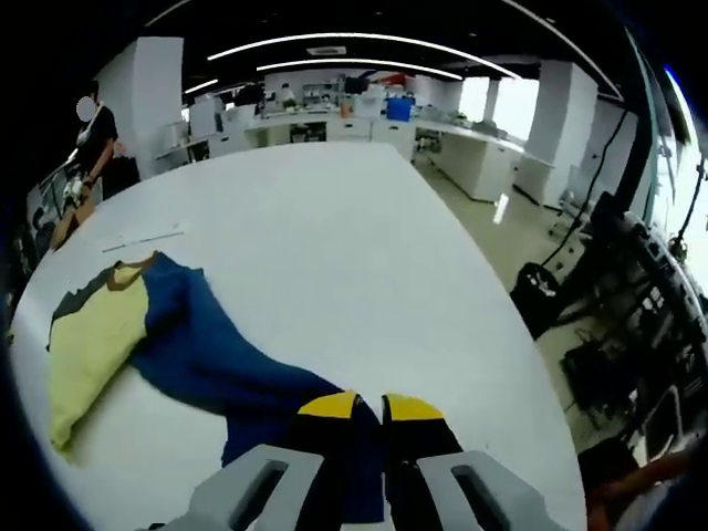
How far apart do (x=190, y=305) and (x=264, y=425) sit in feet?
0.449

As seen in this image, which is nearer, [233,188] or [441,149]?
[233,188]

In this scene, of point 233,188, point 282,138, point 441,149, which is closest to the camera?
point 233,188

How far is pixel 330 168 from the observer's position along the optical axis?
52.9 centimetres

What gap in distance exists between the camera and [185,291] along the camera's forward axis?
192mm

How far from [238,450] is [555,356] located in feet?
5.050

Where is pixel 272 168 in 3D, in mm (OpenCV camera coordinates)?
(-247, -310, 537)

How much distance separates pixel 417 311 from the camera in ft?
0.734

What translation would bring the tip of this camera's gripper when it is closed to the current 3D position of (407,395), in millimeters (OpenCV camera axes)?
(21, 29, 36)

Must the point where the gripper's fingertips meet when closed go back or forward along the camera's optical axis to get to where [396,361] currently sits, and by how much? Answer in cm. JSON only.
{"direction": "forward", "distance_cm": 5.7}

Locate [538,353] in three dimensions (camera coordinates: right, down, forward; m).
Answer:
(0.179, 0.071, 0.188)

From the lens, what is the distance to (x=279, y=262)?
26.5 centimetres

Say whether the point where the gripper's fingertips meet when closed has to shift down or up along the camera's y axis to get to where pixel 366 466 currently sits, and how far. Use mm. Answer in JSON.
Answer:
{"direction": "down", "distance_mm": 54}

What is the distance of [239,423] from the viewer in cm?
13.0

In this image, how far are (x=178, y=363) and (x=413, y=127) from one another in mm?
2312

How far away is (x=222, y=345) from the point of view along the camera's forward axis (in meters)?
0.159

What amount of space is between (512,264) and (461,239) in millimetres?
1633

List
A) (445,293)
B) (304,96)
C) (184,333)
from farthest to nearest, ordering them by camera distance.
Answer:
(304,96), (445,293), (184,333)

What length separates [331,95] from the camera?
14.273 feet

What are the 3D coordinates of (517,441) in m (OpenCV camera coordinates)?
(0.122, 0.126, 0.127)

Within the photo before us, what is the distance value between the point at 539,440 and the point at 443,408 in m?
0.100

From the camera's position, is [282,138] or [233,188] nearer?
[233,188]

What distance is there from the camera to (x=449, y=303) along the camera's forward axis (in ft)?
0.766

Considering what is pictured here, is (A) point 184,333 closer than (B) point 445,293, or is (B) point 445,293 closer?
(A) point 184,333

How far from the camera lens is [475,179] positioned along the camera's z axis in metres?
2.264

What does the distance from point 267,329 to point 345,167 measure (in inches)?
18.72

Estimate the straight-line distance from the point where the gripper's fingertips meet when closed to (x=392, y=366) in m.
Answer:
0.056
